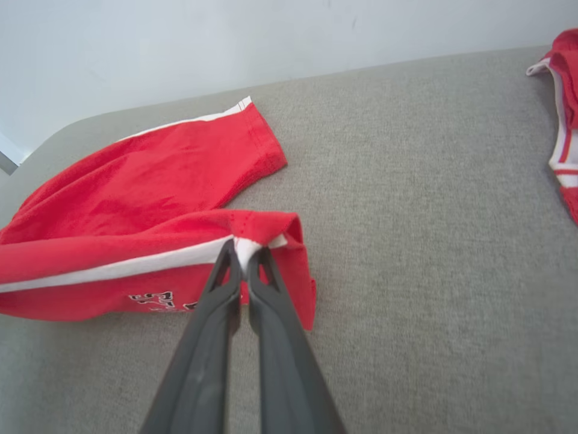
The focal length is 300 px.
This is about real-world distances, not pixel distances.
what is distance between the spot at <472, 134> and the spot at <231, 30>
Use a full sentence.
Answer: The direct distance between the spot at <472, 134> and the spot at <231, 30> works out to 15.7 in.
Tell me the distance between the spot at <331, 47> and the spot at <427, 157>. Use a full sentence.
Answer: From the spot at <331, 47> to the spot at <427, 157> it is 12.5 in.
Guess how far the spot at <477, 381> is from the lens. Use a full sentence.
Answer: The distance between the camera and the spot at <477, 381> comes out to 5.8 in.
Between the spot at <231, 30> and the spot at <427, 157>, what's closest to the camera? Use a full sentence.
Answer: Depth-wise, of the spot at <231, 30> and the spot at <427, 157>, the nearer is the spot at <427, 157>.
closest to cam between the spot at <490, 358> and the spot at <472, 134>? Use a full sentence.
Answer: For the spot at <490, 358> versus the spot at <472, 134>, closer to the camera is the spot at <490, 358>.
